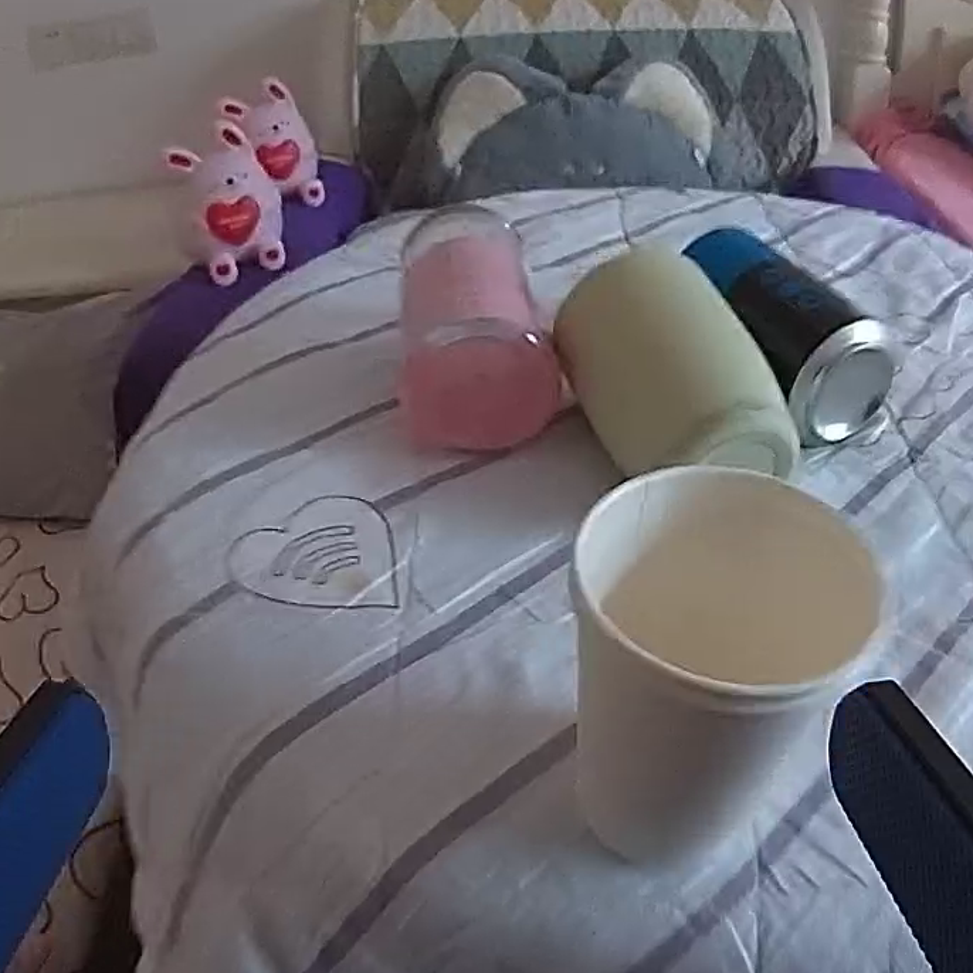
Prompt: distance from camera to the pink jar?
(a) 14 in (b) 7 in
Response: (a) 14 in

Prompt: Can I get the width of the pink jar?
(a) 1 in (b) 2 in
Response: (b) 2 in

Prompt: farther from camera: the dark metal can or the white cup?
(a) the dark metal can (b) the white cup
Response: (a) the dark metal can

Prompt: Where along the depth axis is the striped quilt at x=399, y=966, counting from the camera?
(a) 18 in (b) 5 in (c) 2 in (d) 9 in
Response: (d) 9 in

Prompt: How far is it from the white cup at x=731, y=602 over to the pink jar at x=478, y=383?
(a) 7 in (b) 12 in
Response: (a) 7 in

